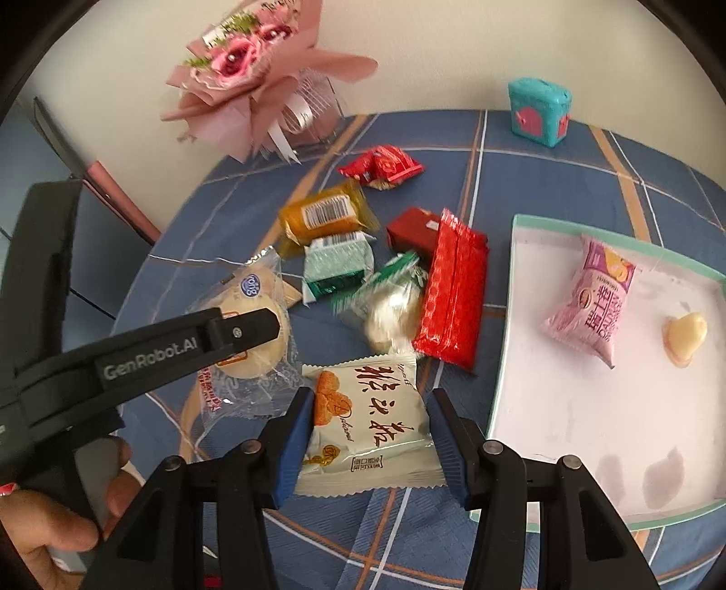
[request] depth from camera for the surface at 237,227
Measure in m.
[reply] about 0.372 m
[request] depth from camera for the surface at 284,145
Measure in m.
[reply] about 0.341 m
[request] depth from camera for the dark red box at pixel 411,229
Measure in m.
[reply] about 0.236 m
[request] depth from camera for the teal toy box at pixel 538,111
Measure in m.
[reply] about 0.234 m
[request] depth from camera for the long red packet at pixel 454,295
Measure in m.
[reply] about 0.190 m
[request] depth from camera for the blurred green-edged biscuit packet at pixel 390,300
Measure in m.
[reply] about 0.185 m
